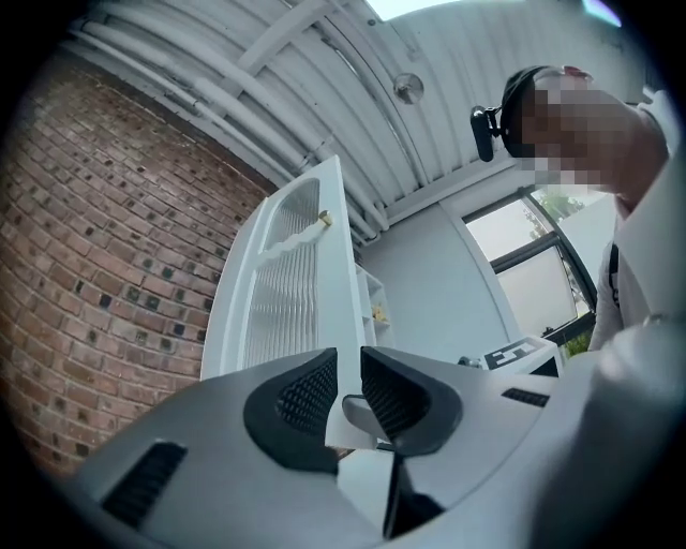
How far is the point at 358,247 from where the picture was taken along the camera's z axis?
2.001 m

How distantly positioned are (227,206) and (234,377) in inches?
37.45

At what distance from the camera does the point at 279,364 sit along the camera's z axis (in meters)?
0.082

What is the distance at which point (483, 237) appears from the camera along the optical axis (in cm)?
142.2

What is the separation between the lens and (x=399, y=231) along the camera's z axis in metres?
1.747

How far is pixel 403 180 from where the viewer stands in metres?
1.579

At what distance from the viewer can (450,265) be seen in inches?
49.44

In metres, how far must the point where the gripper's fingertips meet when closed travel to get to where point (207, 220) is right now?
0.857

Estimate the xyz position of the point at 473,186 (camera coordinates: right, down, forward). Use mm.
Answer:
(1354, -884, 1322)

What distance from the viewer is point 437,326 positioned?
1132 millimetres

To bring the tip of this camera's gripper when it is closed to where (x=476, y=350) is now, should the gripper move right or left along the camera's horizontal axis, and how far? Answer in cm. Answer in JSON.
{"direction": "right", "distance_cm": 92.7}

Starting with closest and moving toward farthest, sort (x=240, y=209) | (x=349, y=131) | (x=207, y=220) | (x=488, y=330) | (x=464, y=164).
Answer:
(x=207, y=220) → (x=240, y=209) → (x=488, y=330) → (x=349, y=131) → (x=464, y=164)

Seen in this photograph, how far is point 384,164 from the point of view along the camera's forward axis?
56.20 inches

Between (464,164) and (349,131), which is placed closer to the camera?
(349,131)

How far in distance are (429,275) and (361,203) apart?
86.5 cm

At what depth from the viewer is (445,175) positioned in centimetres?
146.1

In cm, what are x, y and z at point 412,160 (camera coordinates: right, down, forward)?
(67.9, -109.9, 137.0)

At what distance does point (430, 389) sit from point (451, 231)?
1690 millimetres

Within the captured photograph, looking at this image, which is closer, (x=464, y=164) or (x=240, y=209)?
(x=240, y=209)

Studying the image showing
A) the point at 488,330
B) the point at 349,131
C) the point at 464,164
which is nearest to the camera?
the point at 488,330

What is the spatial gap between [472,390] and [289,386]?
0.081 meters

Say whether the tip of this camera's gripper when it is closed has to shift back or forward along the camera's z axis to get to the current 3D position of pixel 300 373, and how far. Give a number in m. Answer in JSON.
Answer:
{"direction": "back", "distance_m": 0.036}

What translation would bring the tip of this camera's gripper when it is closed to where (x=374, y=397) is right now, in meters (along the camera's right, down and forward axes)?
(0.012, 0.032, -0.019)

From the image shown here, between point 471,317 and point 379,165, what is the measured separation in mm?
1582

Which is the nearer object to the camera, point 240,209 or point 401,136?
point 240,209

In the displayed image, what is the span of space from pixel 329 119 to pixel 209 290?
4.768 ft

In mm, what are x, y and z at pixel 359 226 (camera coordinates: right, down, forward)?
(150, -423, 1546)
